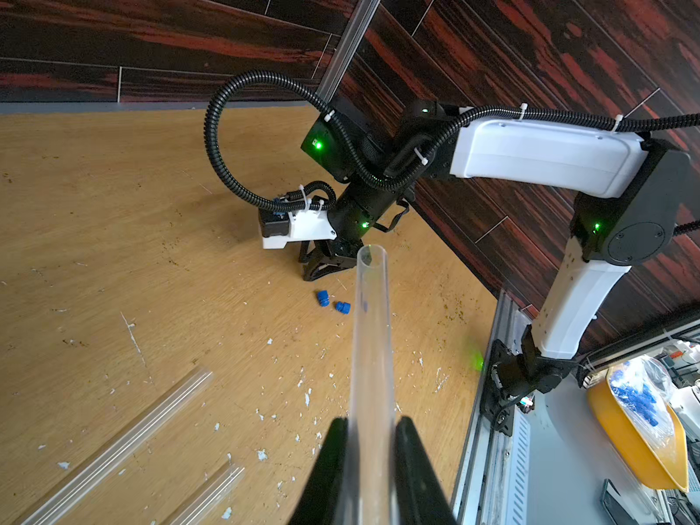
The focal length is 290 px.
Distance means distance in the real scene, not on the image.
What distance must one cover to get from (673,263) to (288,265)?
2.623 ft

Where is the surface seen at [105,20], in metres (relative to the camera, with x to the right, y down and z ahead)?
(-0.297, -0.277, 0.383)

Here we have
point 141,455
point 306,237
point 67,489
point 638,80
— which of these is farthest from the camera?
point 638,80

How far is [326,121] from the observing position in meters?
0.31

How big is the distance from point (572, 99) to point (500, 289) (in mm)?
443

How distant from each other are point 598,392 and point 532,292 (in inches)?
10.30

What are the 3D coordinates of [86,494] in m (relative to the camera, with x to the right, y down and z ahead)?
(-0.202, 0.167, 0.237)

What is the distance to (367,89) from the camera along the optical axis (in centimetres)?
78.3

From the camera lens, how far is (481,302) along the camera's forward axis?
71.7cm

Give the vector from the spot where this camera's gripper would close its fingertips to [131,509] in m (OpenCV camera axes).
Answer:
(-0.180, 0.133, 0.150)

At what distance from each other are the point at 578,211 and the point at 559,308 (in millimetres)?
134

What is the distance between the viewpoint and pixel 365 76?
2.540ft

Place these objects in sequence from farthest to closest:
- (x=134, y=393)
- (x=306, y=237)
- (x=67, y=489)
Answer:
(x=306, y=237) > (x=134, y=393) > (x=67, y=489)

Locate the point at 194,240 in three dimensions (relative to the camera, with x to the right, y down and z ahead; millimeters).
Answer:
(-204, -26, 406)

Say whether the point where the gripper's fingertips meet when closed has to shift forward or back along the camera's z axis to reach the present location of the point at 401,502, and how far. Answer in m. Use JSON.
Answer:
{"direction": "back", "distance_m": 0.027}

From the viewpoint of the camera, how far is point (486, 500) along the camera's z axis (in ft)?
1.34

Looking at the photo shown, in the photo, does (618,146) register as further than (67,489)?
Yes

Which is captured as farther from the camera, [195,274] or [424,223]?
[424,223]

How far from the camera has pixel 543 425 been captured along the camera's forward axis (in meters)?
0.57

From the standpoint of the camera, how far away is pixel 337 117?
303 millimetres

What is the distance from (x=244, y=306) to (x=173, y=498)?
0.617 feet

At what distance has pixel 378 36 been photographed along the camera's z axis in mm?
725

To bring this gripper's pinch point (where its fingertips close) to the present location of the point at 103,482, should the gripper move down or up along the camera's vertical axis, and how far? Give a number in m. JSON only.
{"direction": "down", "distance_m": 0.113}

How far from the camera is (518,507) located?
431 millimetres

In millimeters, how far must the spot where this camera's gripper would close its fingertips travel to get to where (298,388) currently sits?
295

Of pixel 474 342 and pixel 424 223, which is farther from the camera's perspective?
pixel 424 223

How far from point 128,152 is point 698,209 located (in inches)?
39.33
